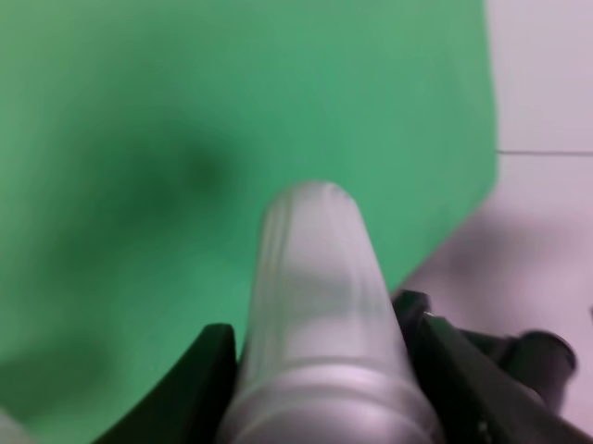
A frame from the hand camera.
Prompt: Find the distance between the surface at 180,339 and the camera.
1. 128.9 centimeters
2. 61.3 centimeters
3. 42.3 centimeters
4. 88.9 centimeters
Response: 3

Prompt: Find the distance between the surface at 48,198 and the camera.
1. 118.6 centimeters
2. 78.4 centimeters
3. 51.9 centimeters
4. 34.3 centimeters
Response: 4

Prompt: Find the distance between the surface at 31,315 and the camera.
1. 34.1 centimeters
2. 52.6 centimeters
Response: 1

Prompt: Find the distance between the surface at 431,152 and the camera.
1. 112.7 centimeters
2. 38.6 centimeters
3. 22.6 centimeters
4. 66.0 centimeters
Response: 4

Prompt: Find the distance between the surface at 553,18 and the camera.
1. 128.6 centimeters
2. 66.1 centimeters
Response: 2

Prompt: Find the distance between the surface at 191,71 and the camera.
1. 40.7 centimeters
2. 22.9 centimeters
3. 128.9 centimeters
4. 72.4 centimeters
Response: 1

